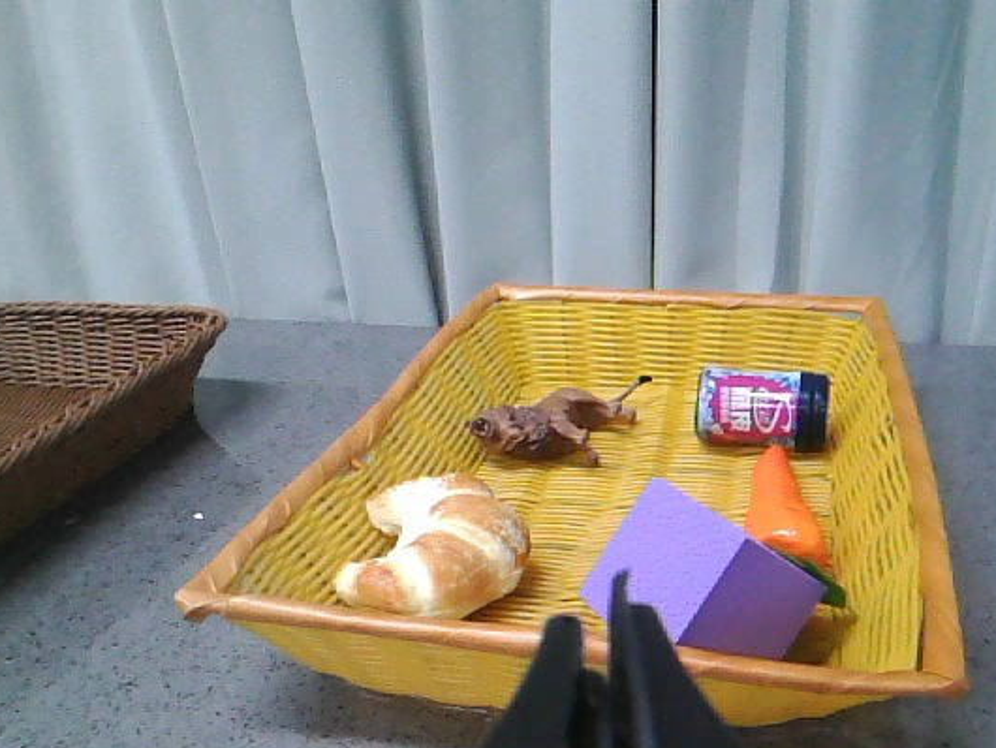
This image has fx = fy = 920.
### Of the two, the purple block at x=724, y=592 and the purple-labelled can at x=745, y=405, which one is farther back?
purple-labelled can

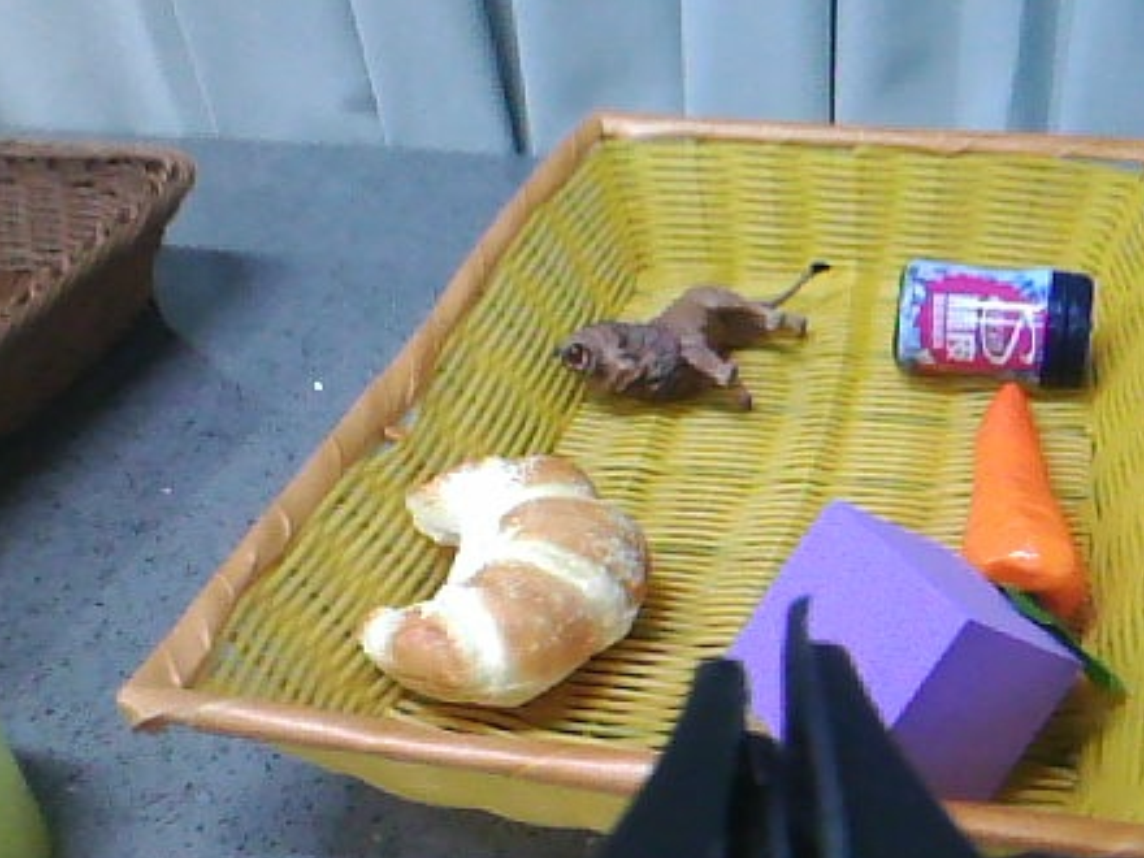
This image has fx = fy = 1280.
### Of the two, the pink-labelled can at x=971, y=321 and the carrot at x=1015, y=542, which one is farther back?
pink-labelled can

